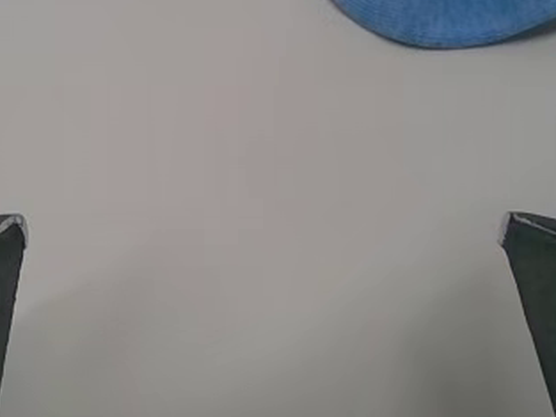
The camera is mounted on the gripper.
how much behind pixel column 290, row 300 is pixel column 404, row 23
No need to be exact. ~2 inches.
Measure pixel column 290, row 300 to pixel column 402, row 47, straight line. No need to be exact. ~3 inches.
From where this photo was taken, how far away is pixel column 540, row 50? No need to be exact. ~7 inches.
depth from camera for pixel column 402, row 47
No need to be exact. ~7 inches.
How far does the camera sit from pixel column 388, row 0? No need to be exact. ~7 inches.
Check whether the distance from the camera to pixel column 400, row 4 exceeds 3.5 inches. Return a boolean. True
